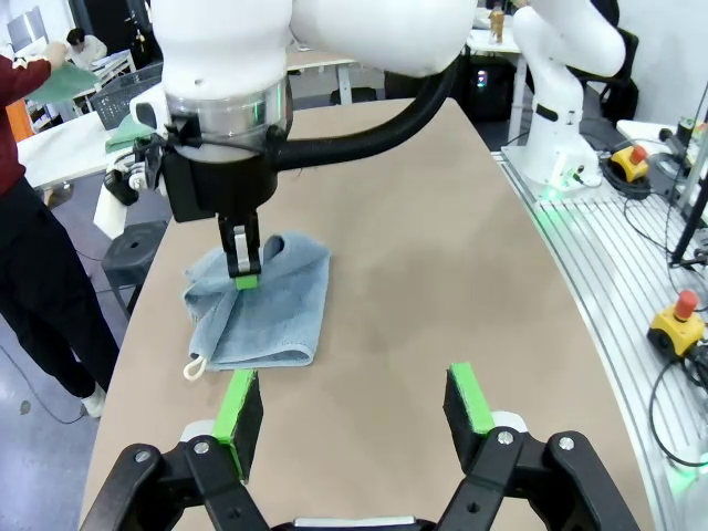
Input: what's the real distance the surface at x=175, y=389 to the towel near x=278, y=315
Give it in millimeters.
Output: around 157 mm
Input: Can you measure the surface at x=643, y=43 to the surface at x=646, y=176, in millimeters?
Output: around 2238 mm
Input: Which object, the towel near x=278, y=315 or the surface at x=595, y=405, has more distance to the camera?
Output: the towel near x=278, y=315
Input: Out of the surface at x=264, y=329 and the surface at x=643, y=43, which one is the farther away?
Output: the surface at x=643, y=43
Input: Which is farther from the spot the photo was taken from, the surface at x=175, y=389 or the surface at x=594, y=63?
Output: the surface at x=594, y=63
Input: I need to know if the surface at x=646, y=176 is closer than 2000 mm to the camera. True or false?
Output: true
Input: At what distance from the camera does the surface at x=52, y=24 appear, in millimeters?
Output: around 2954 mm
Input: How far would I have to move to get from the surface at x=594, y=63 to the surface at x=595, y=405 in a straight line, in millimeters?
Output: around 611 mm
